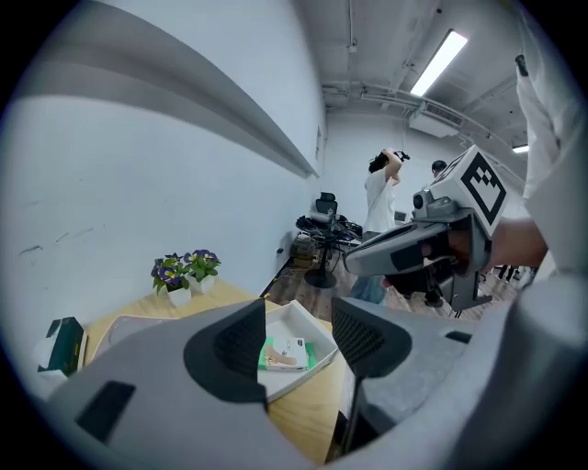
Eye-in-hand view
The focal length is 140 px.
The estimated depth of the spot at pixel (375,113) from the camera is 2.23 m.
The spot at pixel (208,176) is at a depth of 0.53 m.
The extra depth of the spot at pixel (357,216) over the spot at pixel (293,199) is 1.02 m.
The distance from the spot at pixel (220,295) to the spot at pixel (375,113) is 3.94 m.
The distance between the camera and the spot at pixel (180,140) comes out to 0.36 m.
As the crow flies, the spot at pixel (208,176) to the spot at pixel (293,199) is 1.32 m.
The depth of the spot at pixel (220,295) is 0.41 m.
The depth at the spot at pixel (350,146) is 2.57 m.
